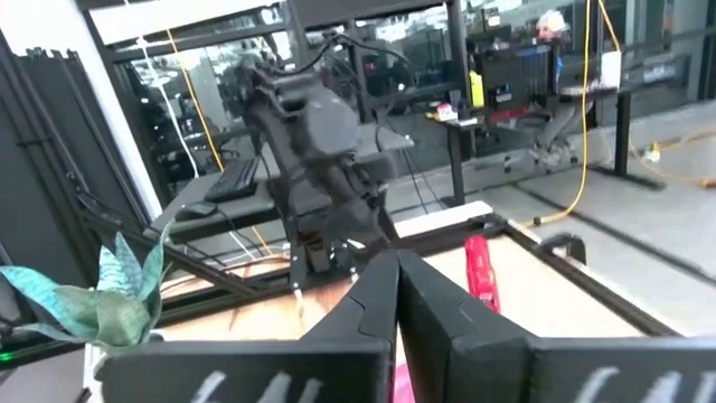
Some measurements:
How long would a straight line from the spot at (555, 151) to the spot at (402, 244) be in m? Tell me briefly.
Approximately 3.454m.
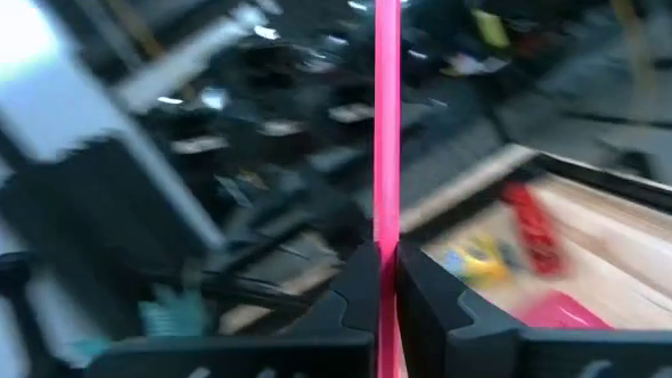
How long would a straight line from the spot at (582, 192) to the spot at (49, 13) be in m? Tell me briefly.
Approximately 3.896m.
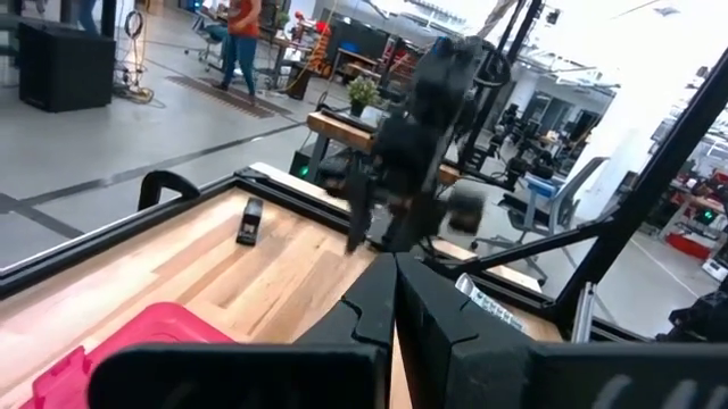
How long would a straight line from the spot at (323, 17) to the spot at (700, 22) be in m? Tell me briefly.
Approximately 4.233m.
